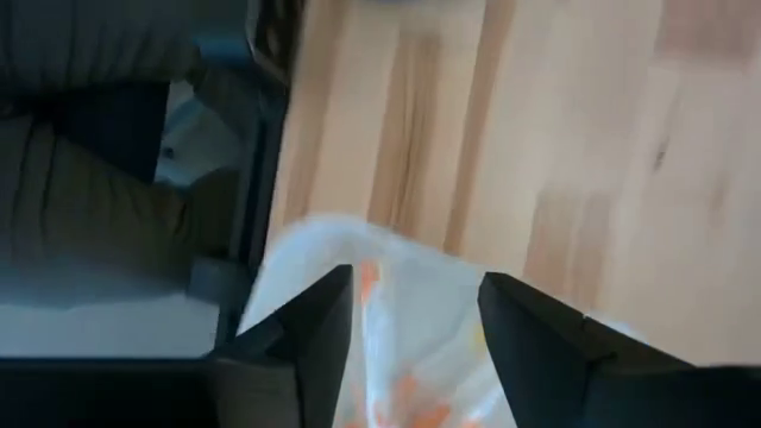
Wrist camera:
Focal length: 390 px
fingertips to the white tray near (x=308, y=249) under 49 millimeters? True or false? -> False.
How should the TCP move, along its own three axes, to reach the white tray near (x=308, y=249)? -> Left: 50 millimeters, down: 36 millimeters, forward: 97 millimeters.
